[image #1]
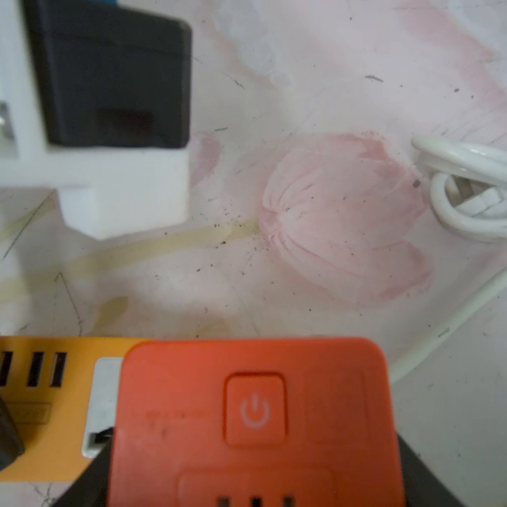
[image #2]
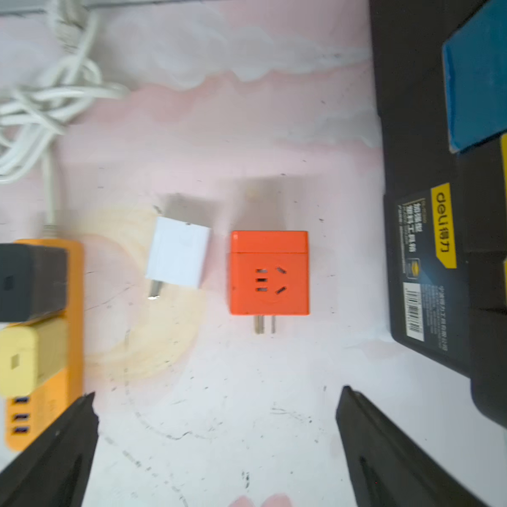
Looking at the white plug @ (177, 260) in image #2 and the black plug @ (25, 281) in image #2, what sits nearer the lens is the black plug.
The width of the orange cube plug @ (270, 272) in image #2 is 0.060 m.
